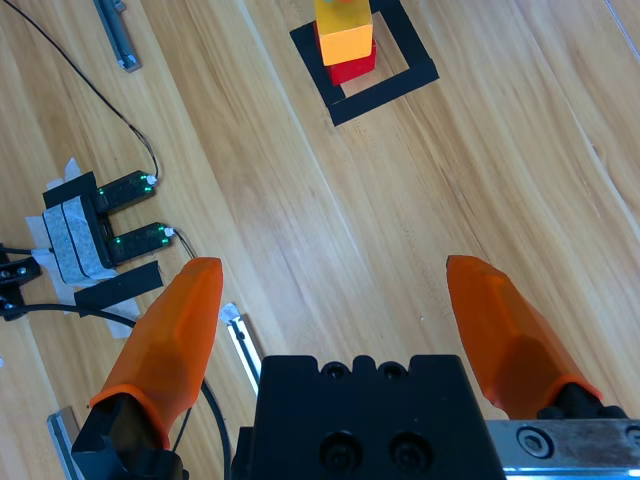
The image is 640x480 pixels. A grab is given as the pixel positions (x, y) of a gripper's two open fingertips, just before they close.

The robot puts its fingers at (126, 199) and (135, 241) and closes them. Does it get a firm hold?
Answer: No

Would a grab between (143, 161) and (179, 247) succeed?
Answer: No

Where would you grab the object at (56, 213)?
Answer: [[100, 184], [129, 272]]

